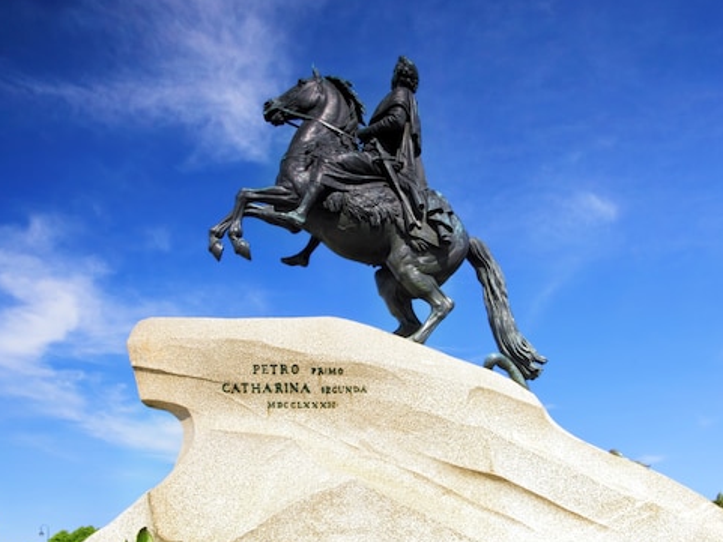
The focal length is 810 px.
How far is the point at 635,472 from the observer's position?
780 cm

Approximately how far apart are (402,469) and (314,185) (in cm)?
344

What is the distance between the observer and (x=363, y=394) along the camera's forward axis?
735 centimetres

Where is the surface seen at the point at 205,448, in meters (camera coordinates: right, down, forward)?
(-1.39, 1.58, 7.24)

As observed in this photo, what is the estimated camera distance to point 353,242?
9444 mm

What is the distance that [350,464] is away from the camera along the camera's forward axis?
23.3ft

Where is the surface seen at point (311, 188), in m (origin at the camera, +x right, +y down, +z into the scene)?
(-0.55, -0.93, 9.05)

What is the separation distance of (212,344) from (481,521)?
9.54 ft

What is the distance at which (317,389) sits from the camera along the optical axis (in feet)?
24.2

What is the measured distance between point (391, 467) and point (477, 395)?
105 cm

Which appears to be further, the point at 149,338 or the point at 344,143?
the point at 344,143

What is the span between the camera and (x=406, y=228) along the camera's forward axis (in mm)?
9365

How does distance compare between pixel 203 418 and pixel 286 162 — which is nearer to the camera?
pixel 203 418

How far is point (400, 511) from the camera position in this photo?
6.78 m

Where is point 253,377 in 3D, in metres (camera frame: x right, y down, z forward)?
(-0.99, 0.98, 7.42)

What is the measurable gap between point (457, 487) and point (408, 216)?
342 centimetres

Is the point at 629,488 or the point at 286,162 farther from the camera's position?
the point at 286,162

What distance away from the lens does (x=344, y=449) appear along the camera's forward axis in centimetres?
721

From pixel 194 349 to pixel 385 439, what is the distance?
1.96 m

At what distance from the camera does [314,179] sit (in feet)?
29.8

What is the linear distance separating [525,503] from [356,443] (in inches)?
63.2
